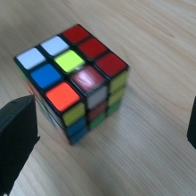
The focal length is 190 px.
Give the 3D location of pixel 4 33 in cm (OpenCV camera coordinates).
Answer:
(-10.8, -7.5, 22.1)

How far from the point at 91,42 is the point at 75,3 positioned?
149 mm

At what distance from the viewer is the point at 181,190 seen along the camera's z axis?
13.8cm

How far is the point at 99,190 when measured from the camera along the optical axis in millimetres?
138

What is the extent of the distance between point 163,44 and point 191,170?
0.432 feet

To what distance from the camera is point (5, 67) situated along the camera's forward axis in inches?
7.68

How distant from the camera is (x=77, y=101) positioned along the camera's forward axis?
0.362 ft

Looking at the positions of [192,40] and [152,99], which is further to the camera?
[192,40]

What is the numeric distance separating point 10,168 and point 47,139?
0.088 m

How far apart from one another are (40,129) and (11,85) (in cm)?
5.6

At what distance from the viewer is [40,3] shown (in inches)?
9.89

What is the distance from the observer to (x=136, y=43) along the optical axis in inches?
8.45

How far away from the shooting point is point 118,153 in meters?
0.151

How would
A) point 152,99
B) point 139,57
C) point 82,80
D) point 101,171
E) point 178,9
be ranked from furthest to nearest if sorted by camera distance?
point 178,9
point 139,57
point 152,99
point 101,171
point 82,80

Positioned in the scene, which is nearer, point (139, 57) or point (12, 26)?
point (139, 57)

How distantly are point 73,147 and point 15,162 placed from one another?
0.268ft

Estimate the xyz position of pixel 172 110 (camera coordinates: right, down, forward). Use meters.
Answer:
(0.065, 0.011, 0.171)

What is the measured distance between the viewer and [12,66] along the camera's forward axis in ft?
0.642

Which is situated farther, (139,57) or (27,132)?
(139,57)

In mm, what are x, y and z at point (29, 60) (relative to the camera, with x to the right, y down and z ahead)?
(-45, -25, 125)

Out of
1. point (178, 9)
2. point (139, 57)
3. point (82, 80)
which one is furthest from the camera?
point (178, 9)

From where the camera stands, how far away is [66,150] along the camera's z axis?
5.98 inches

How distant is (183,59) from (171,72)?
24mm
